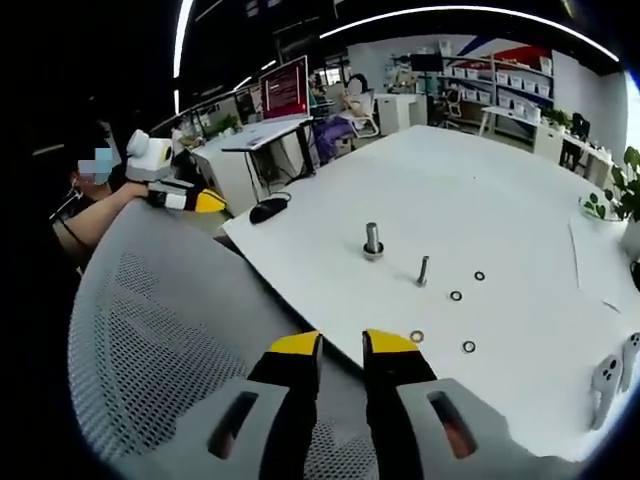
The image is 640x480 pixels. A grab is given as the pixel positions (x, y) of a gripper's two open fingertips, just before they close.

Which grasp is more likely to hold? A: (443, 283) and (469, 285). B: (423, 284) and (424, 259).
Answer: B

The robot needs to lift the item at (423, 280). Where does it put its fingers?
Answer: [[410, 271], [437, 272]]

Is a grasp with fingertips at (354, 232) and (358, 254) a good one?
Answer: No

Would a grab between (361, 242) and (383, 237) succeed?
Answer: Yes

